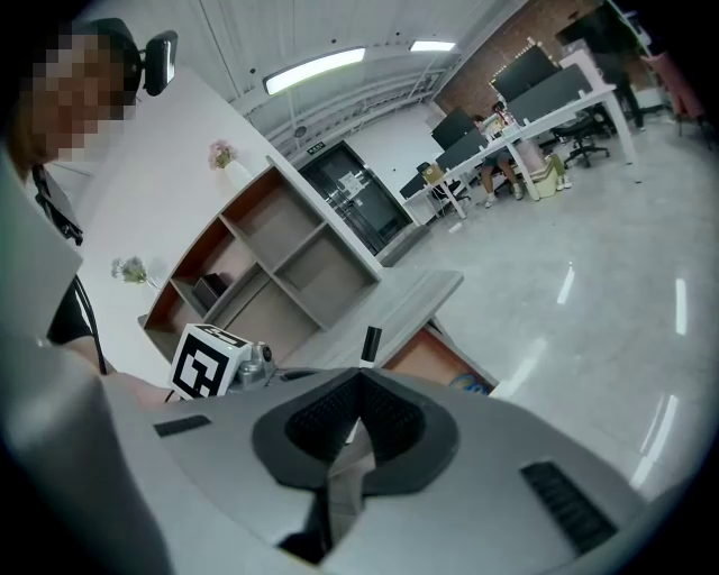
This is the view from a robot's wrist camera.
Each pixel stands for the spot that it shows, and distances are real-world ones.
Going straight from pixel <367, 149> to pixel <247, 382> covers 3844 millimetres.
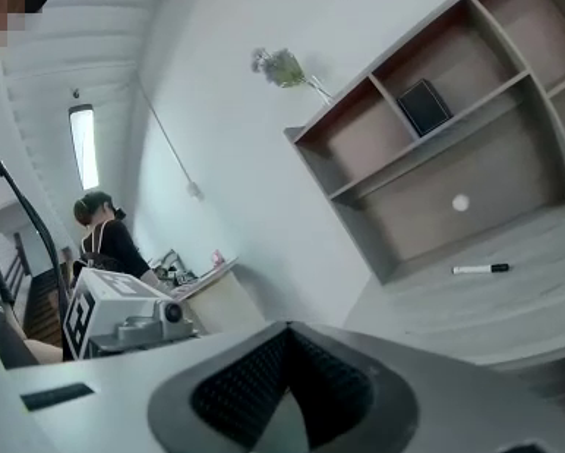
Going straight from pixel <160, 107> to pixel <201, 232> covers 959 millimetres.
